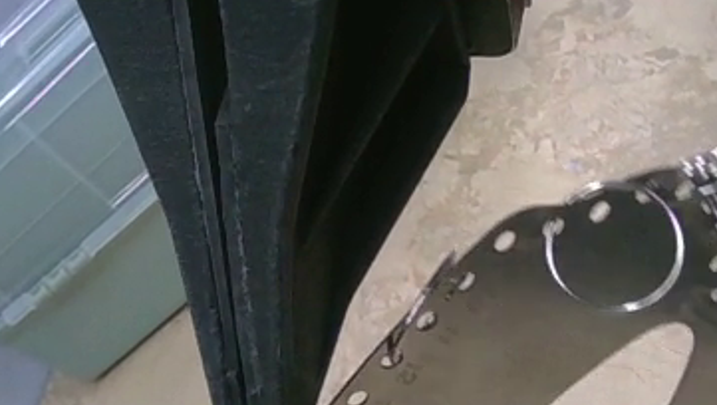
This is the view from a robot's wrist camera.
Prompt: What's the spatial distance between the surface at (x=151, y=229) and the surface at (x=251, y=300)? Tell me briefly.
Response: The distance from the surface at (x=151, y=229) to the surface at (x=251, y=300) is 52.4 centimeters.

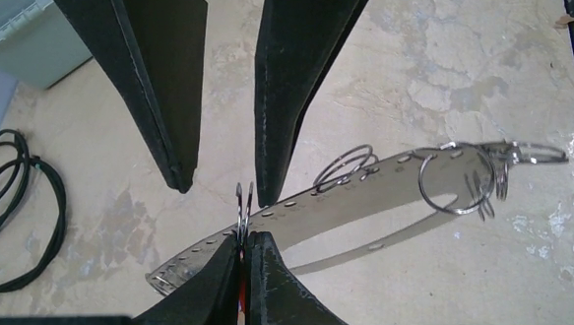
Prompt: What's the spatial distance between the surface at (x=363, y=293) and the surface at (x=96, y=72)? Tell me briefly.
Response: The distance from the surface at (x=363, y=293) to the surface at (x=96, y=72) is 45.9 centimeters.

